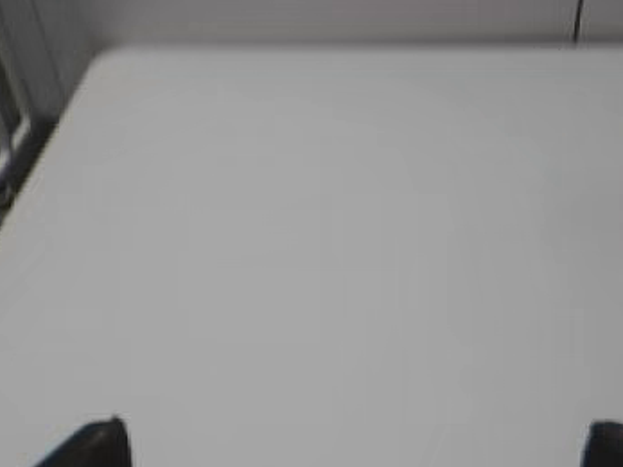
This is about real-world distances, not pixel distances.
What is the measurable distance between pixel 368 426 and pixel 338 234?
5.69 inches

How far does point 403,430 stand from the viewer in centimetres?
43.4

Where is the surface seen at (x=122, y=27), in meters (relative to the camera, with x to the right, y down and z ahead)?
(-0.154, -0.168, 0.733)

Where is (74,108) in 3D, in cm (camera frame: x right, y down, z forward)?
(-17.7, -9.3, 66.8)

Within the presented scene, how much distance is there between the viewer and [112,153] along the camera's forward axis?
624 mm

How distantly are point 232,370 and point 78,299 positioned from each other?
11.2 cm

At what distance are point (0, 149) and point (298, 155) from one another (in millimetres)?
1197

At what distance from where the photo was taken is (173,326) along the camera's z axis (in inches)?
19.61

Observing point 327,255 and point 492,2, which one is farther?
point 492,2

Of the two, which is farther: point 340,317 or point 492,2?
point 492,2

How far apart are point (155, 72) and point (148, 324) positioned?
0.878 ft

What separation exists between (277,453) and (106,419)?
0.09 m

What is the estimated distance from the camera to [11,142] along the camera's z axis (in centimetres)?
160.7

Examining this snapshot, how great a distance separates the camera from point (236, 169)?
1.969 ft

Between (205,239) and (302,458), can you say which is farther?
(205,239)

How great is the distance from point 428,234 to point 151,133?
0.734 feet

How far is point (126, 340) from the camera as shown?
493 mm

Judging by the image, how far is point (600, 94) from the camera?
25.05 inches

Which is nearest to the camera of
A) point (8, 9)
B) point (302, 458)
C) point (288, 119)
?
point (302, 458)

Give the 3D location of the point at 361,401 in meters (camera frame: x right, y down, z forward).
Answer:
(0.026, 0.086, 0.449)

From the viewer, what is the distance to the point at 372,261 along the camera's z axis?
1.720ft

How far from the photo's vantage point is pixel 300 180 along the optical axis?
0.59 meters

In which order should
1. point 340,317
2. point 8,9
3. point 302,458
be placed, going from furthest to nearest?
point 8,9
point 340,317
point 302,458
